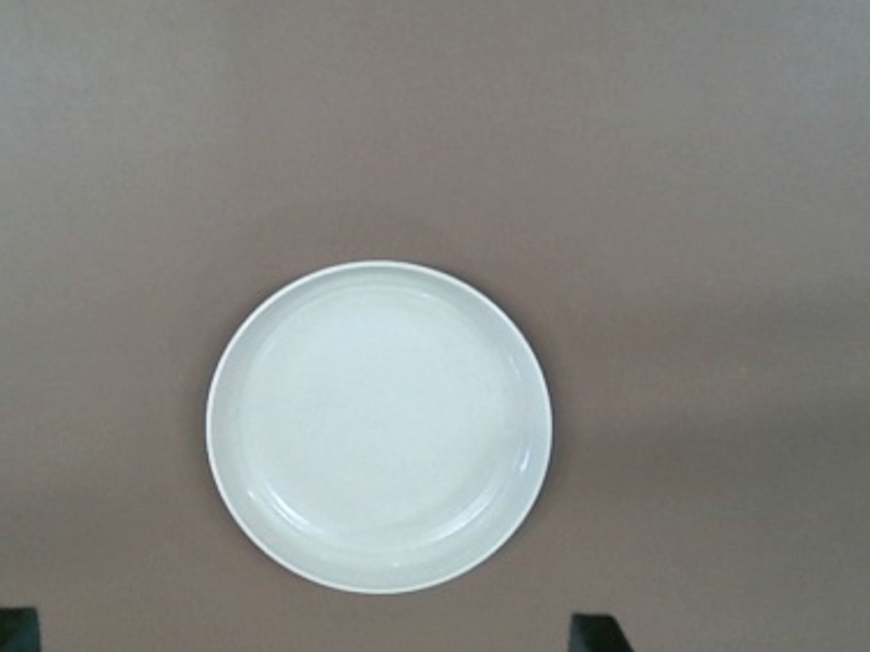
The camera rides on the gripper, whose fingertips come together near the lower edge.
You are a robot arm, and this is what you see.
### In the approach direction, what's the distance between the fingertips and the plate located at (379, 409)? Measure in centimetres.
approximately 36.5 cm

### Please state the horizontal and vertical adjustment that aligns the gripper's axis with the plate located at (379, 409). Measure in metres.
0.018 m to the right, 0.043 m down

